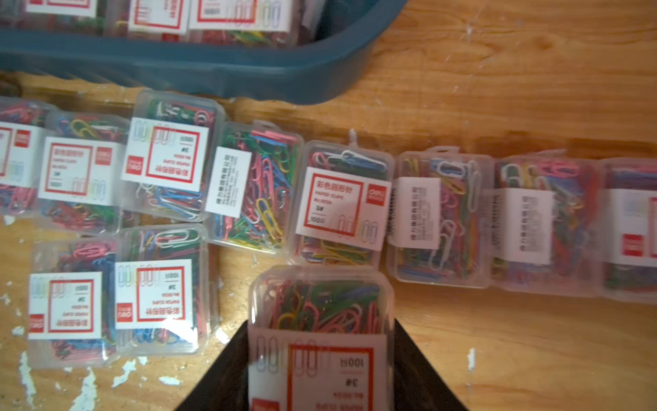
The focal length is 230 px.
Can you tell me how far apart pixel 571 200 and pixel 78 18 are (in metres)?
0.296

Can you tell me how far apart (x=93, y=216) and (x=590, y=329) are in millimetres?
301

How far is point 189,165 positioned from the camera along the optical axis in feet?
0.435

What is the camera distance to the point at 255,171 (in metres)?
0.131

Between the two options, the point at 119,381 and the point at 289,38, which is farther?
the point at 119,381

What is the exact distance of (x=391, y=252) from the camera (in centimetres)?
13.2

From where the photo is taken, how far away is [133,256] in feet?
0.431

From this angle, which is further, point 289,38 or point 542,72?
point 542,72

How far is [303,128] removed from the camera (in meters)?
0.155

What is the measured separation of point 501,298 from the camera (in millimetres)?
141

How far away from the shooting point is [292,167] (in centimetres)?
12.9

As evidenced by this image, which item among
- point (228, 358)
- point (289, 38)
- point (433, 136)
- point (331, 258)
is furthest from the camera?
point (433, 136)

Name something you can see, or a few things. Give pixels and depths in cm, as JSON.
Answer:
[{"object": "wooden tabletop", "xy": [515, 338], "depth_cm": 13.9}]

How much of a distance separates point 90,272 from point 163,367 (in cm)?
7.4

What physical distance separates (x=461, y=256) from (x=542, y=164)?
0.204 ft

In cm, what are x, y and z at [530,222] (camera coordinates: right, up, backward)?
(10.8, -1.1, -11.8)

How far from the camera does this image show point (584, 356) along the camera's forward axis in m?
0.136

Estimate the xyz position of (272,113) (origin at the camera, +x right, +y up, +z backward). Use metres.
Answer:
(-0.033, 0.055, -0.156)
